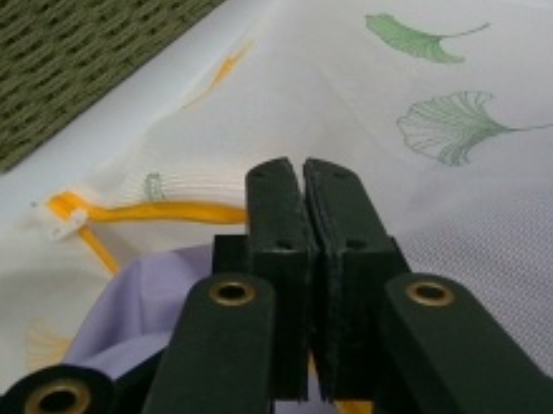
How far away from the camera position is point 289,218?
0.289 ft

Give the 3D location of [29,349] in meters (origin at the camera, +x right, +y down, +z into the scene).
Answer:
(-0.109, 0.063, 0.240)

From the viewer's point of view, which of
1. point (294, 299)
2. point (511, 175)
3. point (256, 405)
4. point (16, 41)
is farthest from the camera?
point (16, 41)

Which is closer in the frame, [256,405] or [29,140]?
[256,405]

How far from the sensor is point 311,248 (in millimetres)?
86

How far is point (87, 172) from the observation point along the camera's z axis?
0.307 m

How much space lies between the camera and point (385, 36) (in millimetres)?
314

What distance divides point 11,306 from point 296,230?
0.221 meters

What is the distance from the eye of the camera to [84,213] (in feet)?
0.853

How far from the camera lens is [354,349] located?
0.081 meters

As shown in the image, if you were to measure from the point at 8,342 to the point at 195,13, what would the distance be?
0.244 m

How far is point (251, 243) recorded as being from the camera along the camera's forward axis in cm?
8.1

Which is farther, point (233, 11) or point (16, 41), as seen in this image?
point (233, 11)

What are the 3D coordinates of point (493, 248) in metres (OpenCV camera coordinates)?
(0.082, 0.016, 0.214)

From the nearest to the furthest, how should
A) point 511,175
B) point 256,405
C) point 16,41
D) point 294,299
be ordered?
point 256,405, point 294,299, point 511,175, point 16,41

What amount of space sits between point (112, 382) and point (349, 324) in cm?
3.5

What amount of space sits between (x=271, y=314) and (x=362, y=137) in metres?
0.209

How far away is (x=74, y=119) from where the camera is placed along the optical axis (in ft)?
1.125

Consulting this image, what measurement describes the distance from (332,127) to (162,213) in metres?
0.094

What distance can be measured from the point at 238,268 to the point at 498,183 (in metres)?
0.176

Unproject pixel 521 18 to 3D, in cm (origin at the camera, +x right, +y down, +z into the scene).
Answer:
(13.1, -10.1, 29.4)

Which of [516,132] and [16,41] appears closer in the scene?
[516,132]

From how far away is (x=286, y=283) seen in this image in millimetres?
80
